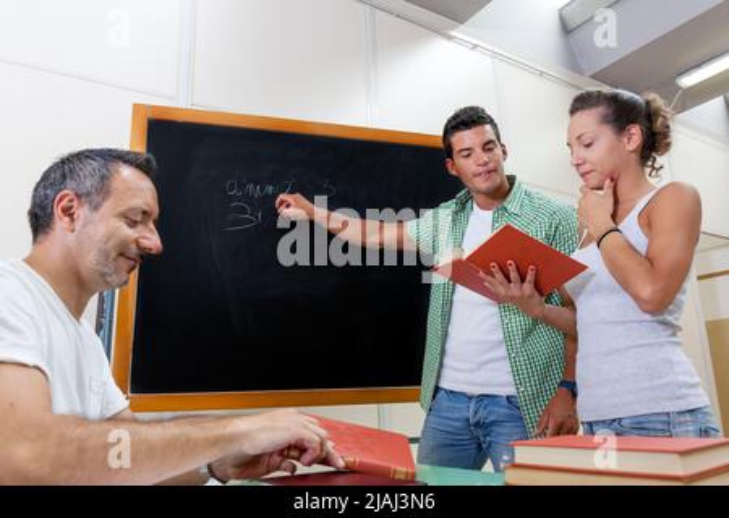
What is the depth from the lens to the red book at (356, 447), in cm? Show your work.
Opposite edges: (310, 415), (414, 479)
Physical size across the view ≈ 16.1 cm
Size in the image = √((414 − 310)² + (479 − 415)²) = 122 px
Focal length ≈ 550 px
Depth = focal length × physical size / size in the image = 550 × 16.1 / 122 = 72.6 cm
